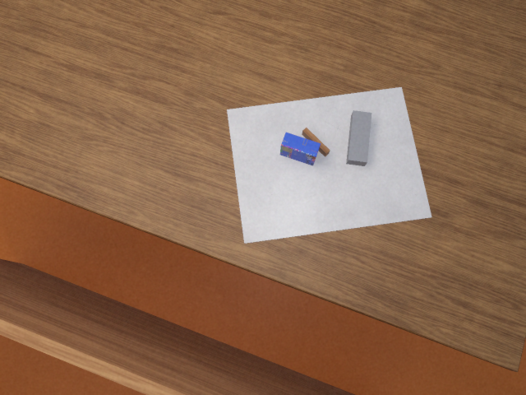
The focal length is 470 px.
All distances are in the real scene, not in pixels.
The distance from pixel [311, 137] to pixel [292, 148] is 6.8 centimeters.
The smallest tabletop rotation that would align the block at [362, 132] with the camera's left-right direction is 82 deg.
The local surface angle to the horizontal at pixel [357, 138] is 0 deg.
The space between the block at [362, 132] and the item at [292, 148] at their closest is 6.2 centimeters.
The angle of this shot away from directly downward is 14 deg.
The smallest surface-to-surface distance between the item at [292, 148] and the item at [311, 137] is 0.5 centimeters.
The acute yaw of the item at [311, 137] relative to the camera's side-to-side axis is 47 deg.
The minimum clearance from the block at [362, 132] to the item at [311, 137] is 3.8 centimeters.
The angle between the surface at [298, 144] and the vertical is 90 deg.
